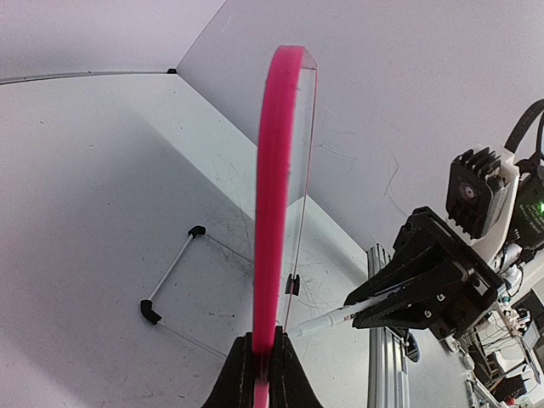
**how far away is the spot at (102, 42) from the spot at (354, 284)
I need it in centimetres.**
69.9

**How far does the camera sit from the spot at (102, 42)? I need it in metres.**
0.433

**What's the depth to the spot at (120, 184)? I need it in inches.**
13.0

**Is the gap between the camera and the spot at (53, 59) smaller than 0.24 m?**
No.

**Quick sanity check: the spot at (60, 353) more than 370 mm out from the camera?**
No.

